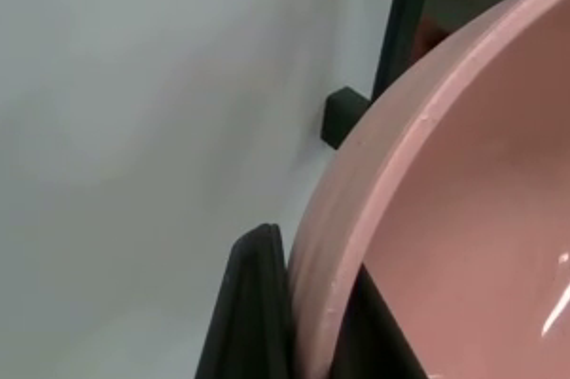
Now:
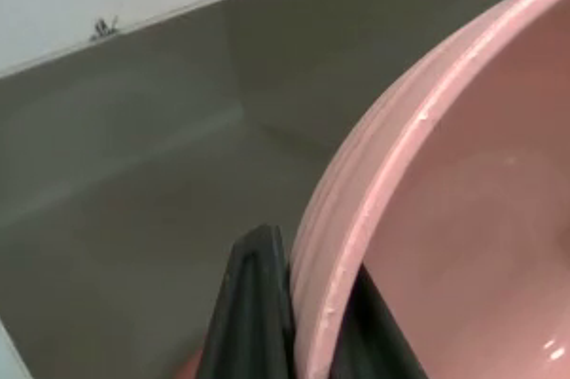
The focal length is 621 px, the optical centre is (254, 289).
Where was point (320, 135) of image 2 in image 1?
out of view
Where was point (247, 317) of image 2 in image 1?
on the gripper
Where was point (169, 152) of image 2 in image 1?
out of view
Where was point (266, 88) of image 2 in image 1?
out of view
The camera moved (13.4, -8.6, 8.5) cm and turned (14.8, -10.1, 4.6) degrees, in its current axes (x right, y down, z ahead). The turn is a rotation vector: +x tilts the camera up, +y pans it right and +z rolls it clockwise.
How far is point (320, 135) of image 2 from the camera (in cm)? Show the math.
Match in image 1: out of view, so can't triangulate
Depth by eye ≈ 61.0 cm
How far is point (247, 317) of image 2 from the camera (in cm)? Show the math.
Match in image 1: it moves with the camera, so can't triangulate
Depth by eye ≈ 9.2 cm
